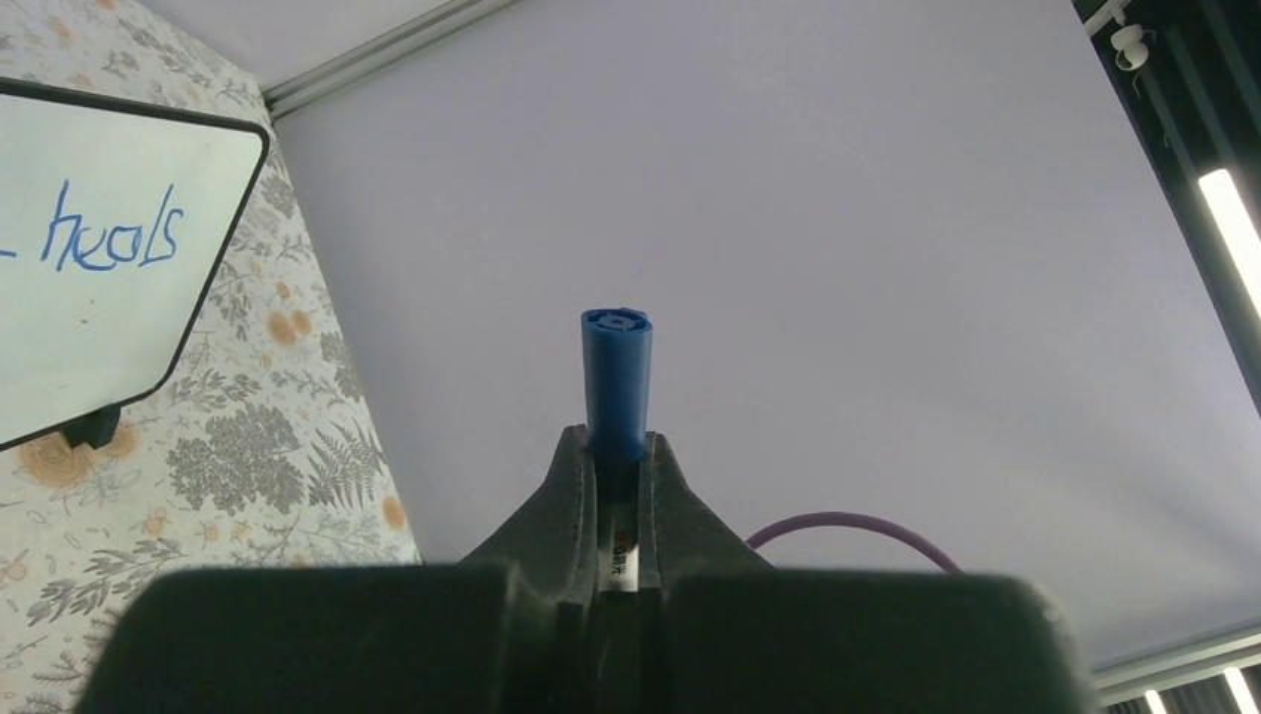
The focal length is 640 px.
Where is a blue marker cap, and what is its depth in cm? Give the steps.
Position in the image: (614, 327)
Endpoints: (617, 308), (617, 497)
Size in pixels = 497 - 308 = 189 px
Real size ~ 3.4 cm
Distance = focal length * real size / size in pixels = 640 * 3.4 / 189 = 11.5 cm
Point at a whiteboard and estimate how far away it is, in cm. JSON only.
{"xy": [128, 174], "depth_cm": 31.9}
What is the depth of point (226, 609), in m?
0.033
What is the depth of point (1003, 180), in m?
0.741
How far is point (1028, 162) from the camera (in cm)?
73.8
